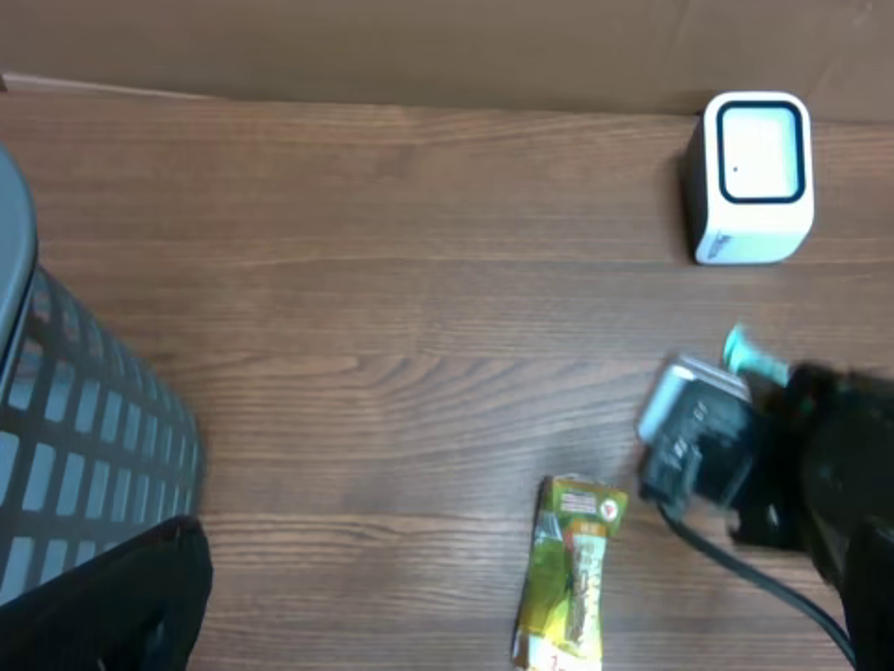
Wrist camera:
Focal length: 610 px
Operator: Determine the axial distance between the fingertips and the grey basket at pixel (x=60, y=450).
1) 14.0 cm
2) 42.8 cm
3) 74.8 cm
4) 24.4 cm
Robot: 1
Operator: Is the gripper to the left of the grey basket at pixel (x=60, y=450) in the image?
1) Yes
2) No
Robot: 2
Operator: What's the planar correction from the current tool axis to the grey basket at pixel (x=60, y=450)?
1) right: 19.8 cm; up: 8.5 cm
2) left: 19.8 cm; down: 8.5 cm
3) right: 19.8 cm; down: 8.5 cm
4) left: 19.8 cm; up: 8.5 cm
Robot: 2
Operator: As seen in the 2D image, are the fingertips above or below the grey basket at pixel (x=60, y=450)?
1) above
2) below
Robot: 2
